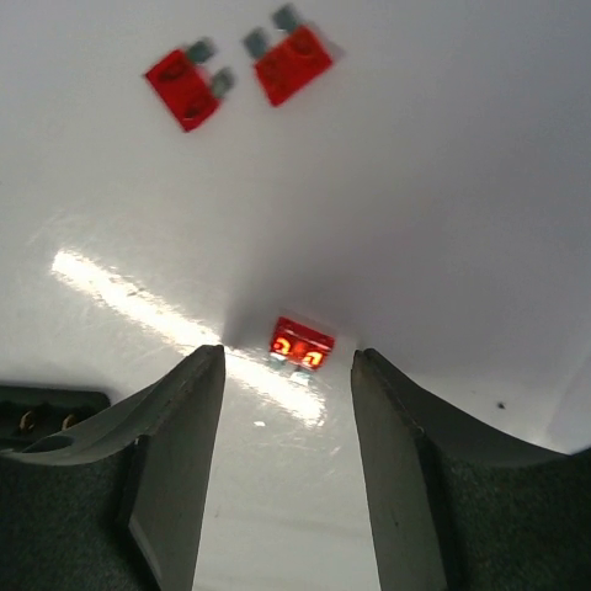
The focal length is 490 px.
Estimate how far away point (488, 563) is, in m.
0.056
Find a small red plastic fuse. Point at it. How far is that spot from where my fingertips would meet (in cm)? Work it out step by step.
Where the fingertips would meet: at (278, 357), depth ≈ 14.9 cm
Small red plastic fuse: at (286, 67), depth ≈ 12.3 cm
Forward = object depth - fingertip depth = 12.3 - 14.9 = -2.6 cm
Right of the fingertips ≈ 0.3 cm
Down from the fingertips ≈ -7.7 cm
Straight-line distance = √(forward² + right² + down²) = √((-2.6)² + 0.3² + (-7.7)²) = 8.1 cm
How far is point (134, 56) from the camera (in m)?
0.129
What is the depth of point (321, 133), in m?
0.129
